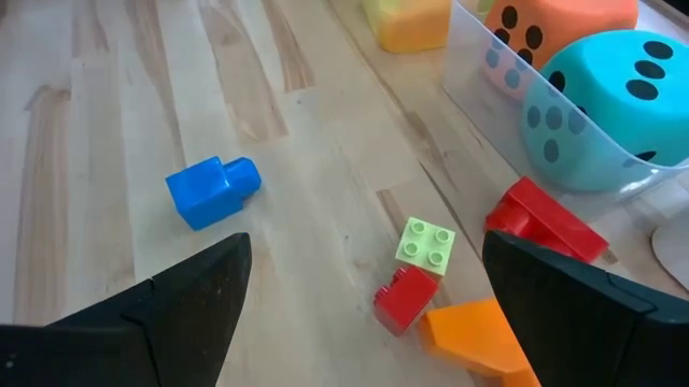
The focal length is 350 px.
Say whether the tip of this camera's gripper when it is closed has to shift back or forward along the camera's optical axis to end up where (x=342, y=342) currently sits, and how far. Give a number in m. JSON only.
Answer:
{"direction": "forward", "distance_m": 0.102}

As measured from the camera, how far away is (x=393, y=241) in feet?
0.803

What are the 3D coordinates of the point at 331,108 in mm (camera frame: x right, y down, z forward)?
(-11, -74, 312)

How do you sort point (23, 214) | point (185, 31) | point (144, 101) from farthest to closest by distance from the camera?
point (185, 31), point (144, 101), point (23, 214)

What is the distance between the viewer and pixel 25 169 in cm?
28.0

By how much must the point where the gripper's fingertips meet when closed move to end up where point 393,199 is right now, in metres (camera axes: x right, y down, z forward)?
(0.027, -0.012, 0.153)

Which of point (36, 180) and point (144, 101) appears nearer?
point (36, 180)

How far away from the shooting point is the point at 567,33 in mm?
240

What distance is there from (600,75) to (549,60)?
4.4 centimetres

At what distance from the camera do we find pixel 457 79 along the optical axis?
0.297 metres

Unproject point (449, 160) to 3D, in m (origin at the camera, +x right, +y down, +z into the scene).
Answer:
(0.085, -0.024, 0.280)

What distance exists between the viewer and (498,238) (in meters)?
0.100

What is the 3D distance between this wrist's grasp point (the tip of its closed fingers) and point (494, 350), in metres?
0.116

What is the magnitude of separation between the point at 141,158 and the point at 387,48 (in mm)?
246

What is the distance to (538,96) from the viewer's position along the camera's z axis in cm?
22.2

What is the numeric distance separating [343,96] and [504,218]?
17.4cm

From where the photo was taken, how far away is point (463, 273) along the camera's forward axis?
232 mm

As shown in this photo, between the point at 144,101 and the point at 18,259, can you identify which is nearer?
the point at 18,259

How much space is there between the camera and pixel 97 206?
0.859 ft

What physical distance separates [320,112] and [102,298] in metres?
0.212

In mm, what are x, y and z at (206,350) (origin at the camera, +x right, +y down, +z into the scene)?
(-31, 36, 77)

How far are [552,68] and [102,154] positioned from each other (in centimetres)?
35.0

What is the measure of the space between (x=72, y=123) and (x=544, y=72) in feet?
1.272

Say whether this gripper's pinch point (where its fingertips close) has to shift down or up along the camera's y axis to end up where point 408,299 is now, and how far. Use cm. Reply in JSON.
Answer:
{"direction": "down", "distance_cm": 4.1}

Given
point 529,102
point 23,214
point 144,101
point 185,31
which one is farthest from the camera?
point 185,31

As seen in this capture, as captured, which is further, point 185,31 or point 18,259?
point 185,31

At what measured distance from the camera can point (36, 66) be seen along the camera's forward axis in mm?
347
